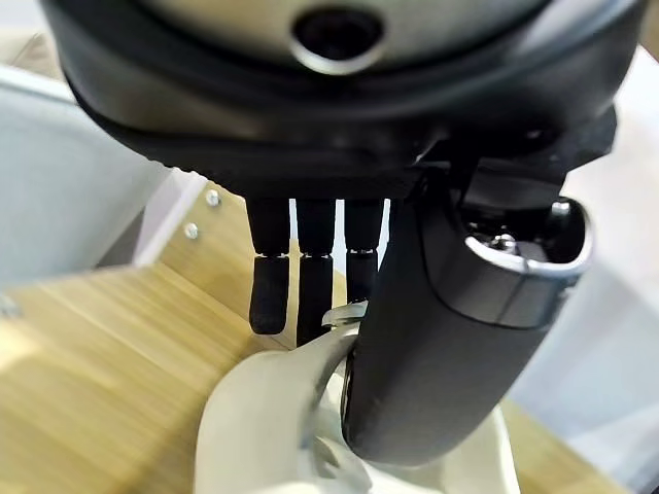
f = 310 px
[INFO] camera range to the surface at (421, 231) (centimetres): 5.6
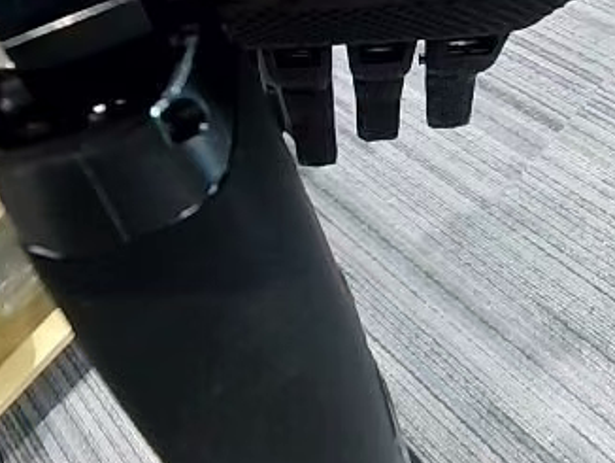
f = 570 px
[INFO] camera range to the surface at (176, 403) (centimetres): 6.9
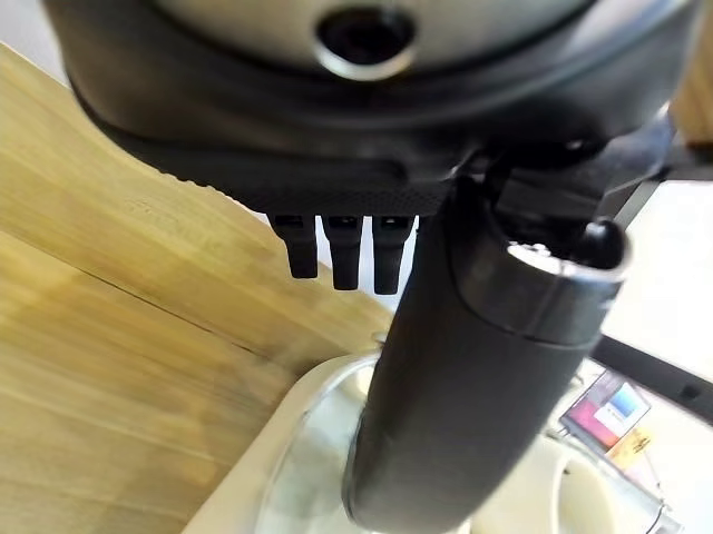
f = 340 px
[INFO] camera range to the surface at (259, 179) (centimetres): 5.8
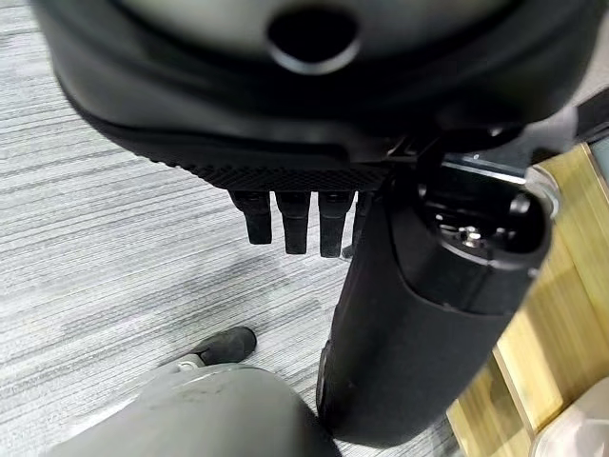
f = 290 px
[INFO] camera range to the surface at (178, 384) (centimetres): 11.1
